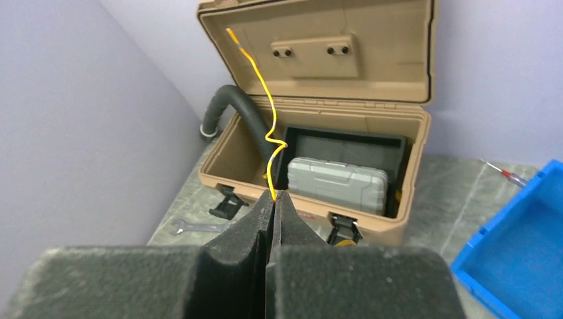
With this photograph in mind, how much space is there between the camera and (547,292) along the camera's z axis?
0.454 m

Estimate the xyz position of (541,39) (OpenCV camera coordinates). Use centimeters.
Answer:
(35.2, -16.3, 39.4)

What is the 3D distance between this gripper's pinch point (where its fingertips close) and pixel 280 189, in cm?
52.8

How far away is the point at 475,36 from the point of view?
425 millimetres

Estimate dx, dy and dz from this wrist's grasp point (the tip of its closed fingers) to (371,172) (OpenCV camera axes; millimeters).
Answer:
(161, 7, 380)

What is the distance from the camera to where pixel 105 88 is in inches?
27.88

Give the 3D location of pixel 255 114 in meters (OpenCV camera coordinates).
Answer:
(-0.073, -0.101, 0.668)

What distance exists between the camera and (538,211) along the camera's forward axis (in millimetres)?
516

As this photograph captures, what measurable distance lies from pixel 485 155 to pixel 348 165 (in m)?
0.306

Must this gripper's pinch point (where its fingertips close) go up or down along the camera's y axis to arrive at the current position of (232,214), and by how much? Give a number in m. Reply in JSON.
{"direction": "down", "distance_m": 0.099}

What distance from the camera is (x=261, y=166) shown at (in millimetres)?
791

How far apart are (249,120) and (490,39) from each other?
1.538 feet

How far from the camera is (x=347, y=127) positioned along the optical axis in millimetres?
628

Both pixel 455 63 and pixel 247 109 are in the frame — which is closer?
pixel 455 63

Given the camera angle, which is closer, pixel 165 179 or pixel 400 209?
pixel 400 209

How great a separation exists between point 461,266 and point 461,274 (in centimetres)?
1.4

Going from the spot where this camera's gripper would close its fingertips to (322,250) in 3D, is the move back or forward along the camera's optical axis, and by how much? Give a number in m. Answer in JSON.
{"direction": "back", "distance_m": 0.117}

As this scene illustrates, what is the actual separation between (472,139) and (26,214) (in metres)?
0.942

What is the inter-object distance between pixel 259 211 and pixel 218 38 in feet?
1.981

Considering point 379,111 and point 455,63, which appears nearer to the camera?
point 455,63

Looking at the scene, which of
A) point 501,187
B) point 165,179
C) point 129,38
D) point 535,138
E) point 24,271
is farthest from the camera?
point 165,179

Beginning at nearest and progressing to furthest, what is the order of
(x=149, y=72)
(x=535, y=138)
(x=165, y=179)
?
1. (x=535, y=138)
2. (x=149, y=72)
3. (x=165, y=179)

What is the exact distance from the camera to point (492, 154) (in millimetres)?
596

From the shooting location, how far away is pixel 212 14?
563 mm

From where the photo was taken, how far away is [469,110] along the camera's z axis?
1.764 ft

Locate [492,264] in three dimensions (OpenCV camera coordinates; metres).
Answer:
(0.361, 0.185, 0.499)

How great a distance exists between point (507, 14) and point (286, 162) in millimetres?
475
